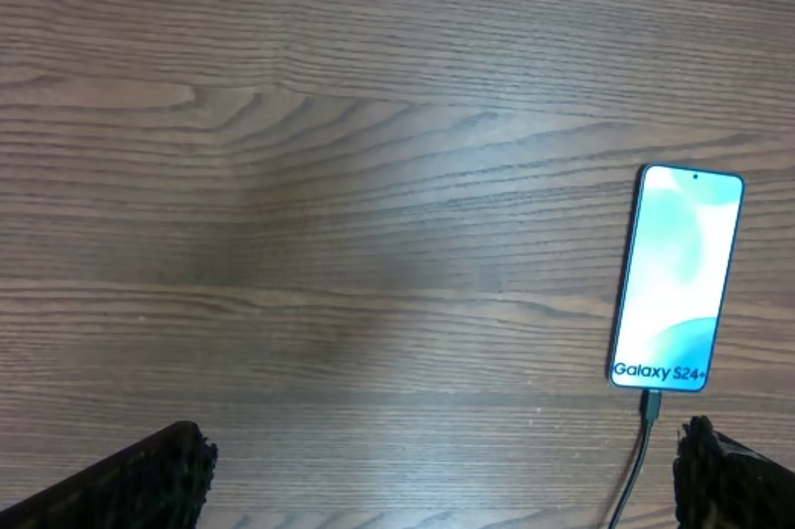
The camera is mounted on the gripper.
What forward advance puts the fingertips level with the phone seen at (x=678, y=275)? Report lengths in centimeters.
approximately 23.9 centimeters
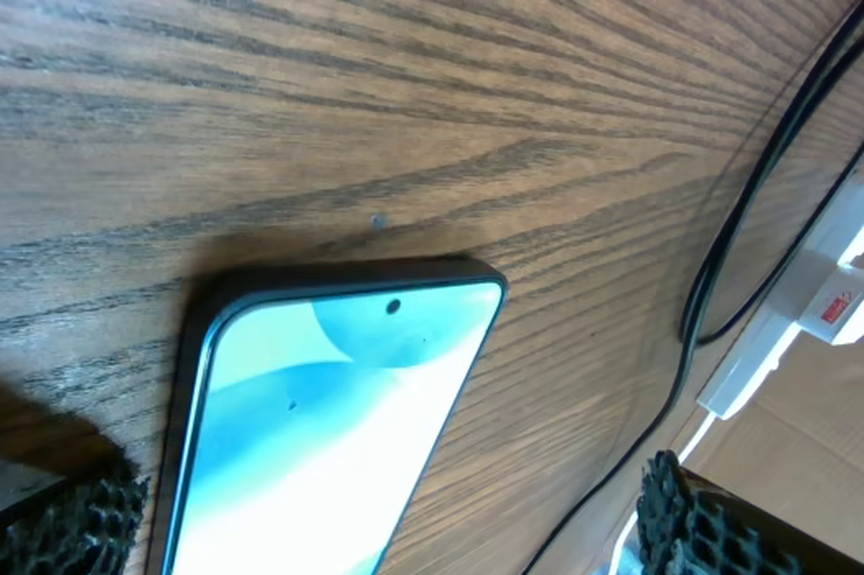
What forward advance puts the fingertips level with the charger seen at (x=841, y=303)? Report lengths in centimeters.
approximately 24.8 centimeters
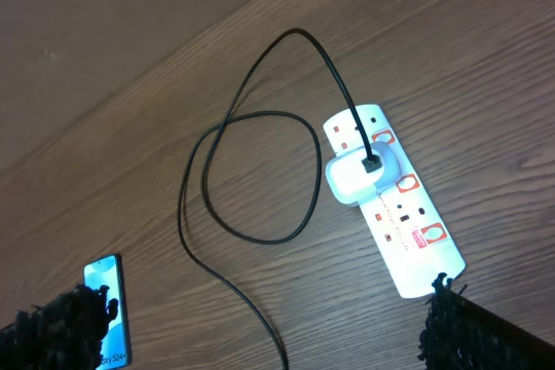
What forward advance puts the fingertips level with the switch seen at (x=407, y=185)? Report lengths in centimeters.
approximately 23.3 centimeters
